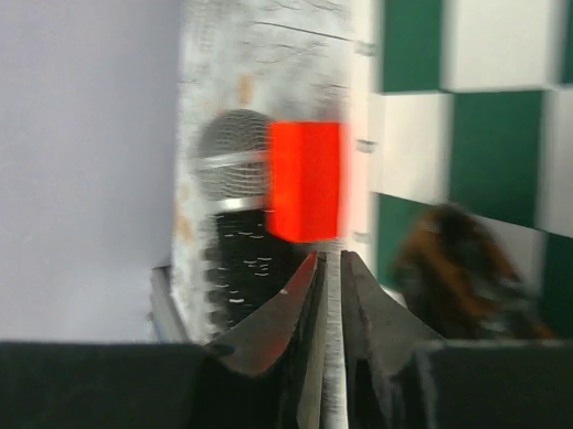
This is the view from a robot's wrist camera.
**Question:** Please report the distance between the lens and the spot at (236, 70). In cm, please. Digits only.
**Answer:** 30.9

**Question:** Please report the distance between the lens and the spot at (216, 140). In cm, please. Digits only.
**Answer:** 21.8

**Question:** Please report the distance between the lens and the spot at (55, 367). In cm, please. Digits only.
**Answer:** 3.5

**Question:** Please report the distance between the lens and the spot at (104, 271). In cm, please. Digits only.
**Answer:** 60.1

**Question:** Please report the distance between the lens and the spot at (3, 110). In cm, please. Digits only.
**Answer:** 47.1

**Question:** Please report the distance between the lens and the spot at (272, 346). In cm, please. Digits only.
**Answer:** 7.8

